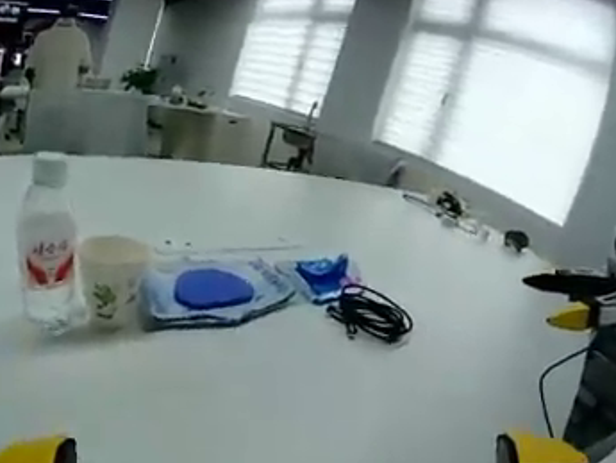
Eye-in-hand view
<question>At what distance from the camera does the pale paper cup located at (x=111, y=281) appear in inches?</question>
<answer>12.7 inches</answer>
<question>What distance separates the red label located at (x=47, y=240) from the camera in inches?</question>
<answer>10.4 inches</answer>
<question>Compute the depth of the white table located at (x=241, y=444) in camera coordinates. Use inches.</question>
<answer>10.7 inches</answer>
